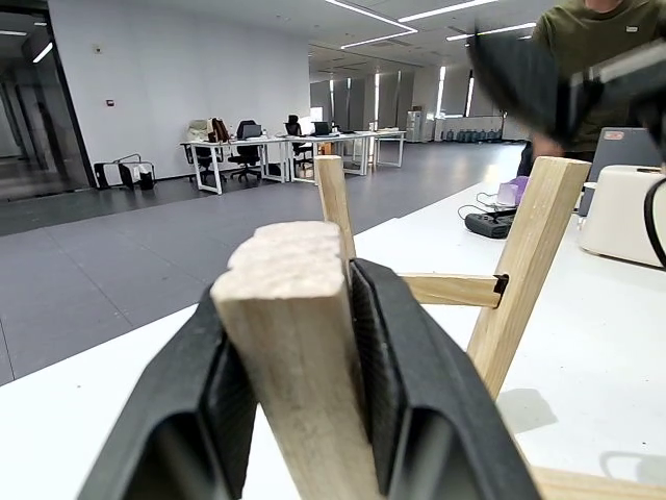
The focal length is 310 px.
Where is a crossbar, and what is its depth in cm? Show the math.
Pixel: (449, 289)
Opposite edges: (449, 304), (450, 274)
Size in the image = √((450 − 449)² + (304 − 274)²) = 30 px
True size ≈ 2.1 cm
Distance from the camera = focal length × true size ÷ size in the image = 310 × 2.1 ÷ 30 = 21.7 cm
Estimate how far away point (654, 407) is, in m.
0.29
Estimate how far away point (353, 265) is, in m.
0.08
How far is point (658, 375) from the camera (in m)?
0.33
